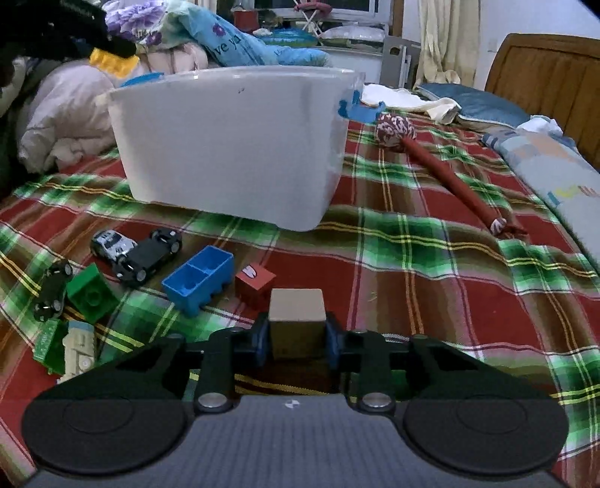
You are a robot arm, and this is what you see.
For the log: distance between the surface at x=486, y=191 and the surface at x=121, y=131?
approx 50.0 cm
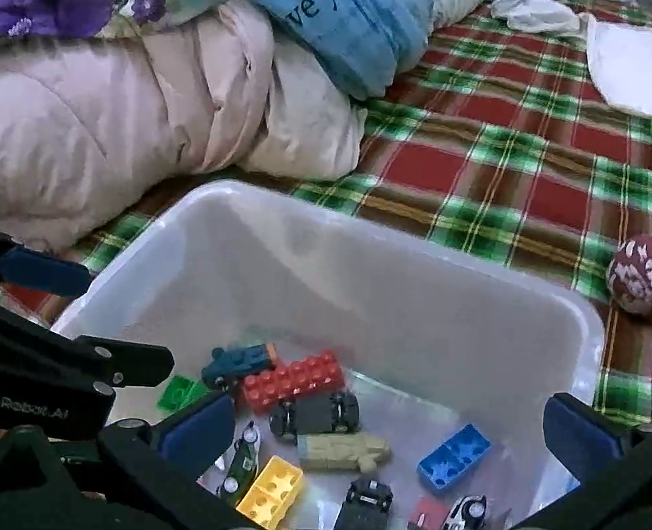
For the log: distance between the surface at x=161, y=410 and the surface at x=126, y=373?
approx 18.3 cm
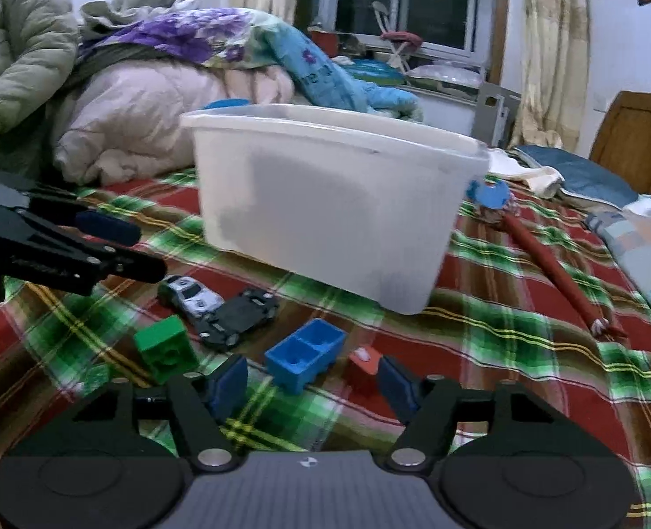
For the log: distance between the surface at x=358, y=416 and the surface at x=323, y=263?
approx 14.0 cm
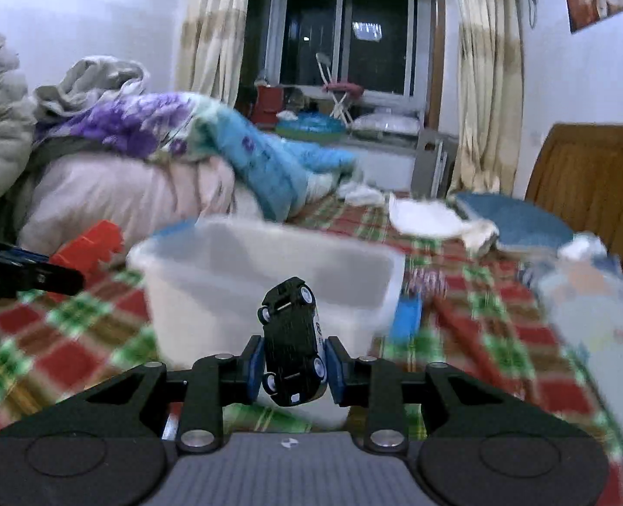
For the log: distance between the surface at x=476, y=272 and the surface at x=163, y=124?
approx 78.3 cm
